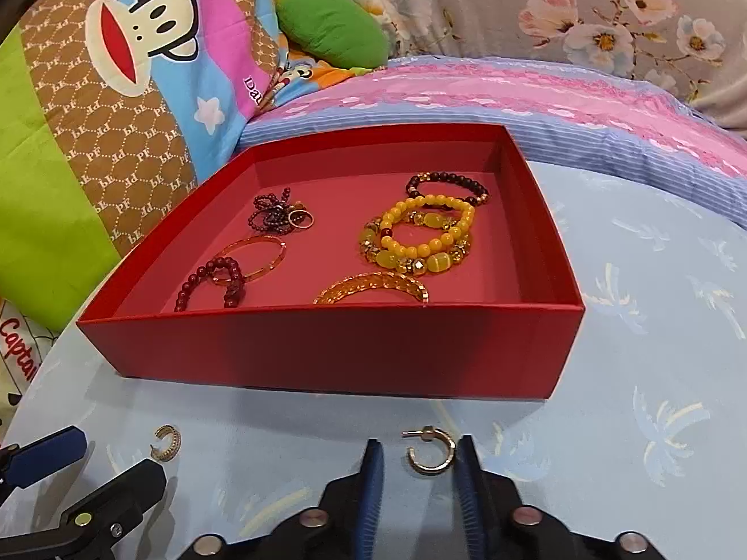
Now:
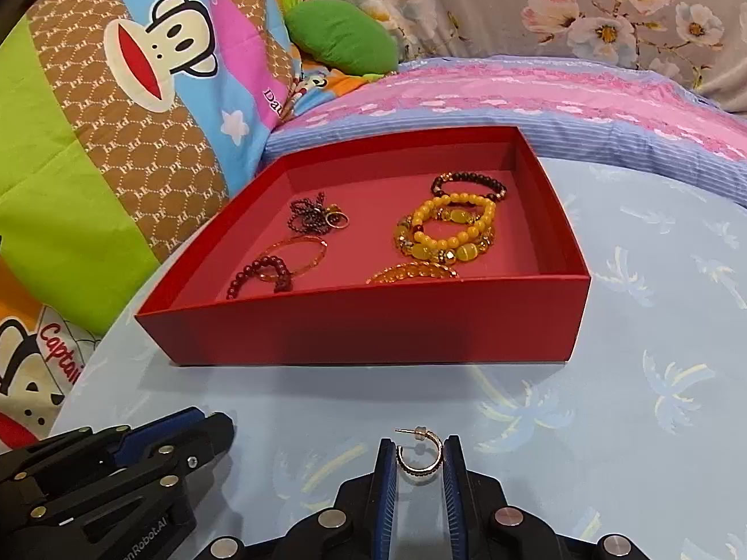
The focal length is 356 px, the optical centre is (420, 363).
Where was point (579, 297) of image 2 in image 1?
[568, 331]
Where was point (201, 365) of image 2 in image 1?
[147, 378]
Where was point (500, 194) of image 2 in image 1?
[481, 198]
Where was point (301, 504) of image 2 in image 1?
hidden
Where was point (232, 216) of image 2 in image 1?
[190, 211]
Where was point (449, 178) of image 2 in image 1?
[426, 178]
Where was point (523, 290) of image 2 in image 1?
[500, 321]
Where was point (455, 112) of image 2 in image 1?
[439, 109]
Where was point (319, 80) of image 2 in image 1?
[304, 71]
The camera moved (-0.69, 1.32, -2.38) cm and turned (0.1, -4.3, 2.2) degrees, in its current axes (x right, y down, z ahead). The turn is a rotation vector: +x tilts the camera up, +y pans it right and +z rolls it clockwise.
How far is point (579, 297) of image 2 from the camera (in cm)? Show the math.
In image 1: (568, 331)
Lens distortion: too large to triangulate
Depth ≈ 12.4 cm
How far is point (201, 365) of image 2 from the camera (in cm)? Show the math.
In image 1: (147, 378)
Lens distortion: too large to triangulate
Depth ≈ 19.4 cm
